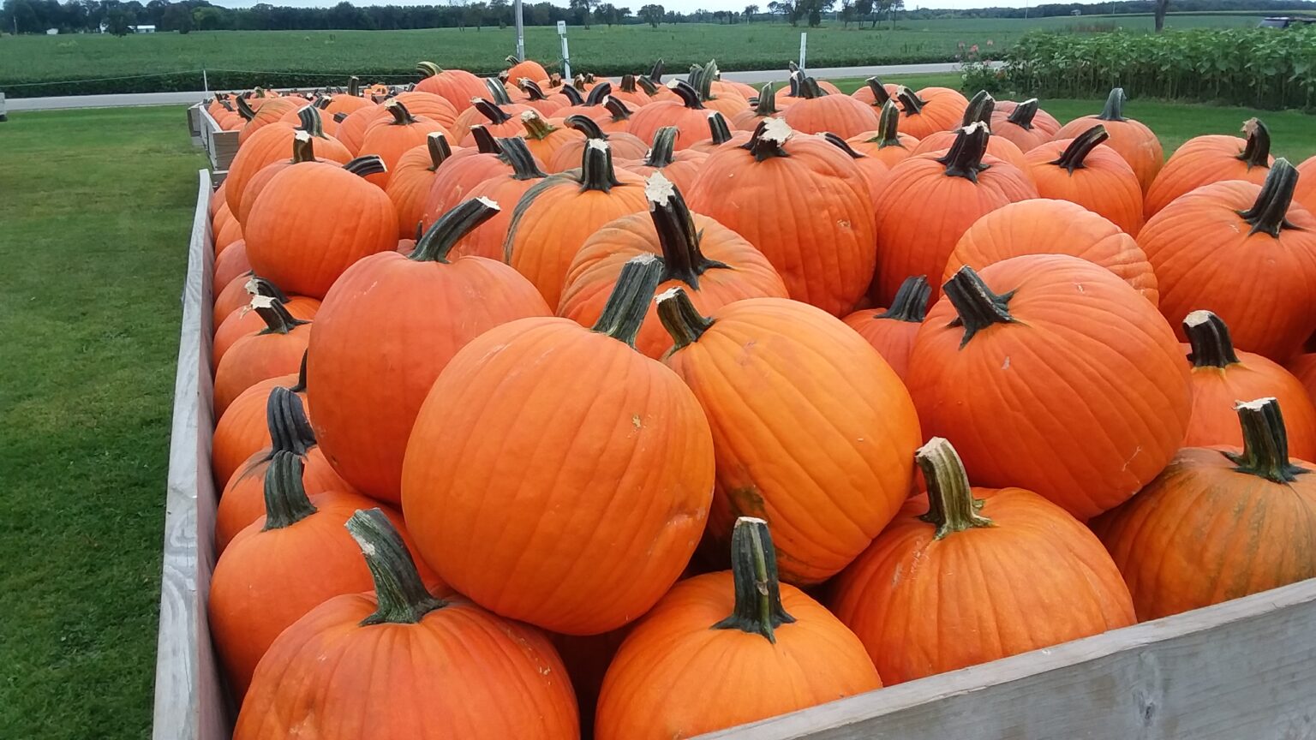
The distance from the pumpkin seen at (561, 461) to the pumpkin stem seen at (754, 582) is 21.7 cm.
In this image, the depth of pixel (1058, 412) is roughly 130.0 cm.
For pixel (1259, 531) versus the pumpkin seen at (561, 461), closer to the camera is the pumpkin seen at (561, 461).
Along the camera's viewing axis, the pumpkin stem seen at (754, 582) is 108.4 cm out.
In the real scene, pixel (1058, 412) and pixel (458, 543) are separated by 68.8 cm, point to point.
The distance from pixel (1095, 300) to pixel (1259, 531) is 31.5 cm.
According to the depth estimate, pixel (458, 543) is 110.2 cm from the camera.
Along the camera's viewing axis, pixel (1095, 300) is 132.8 cm out.
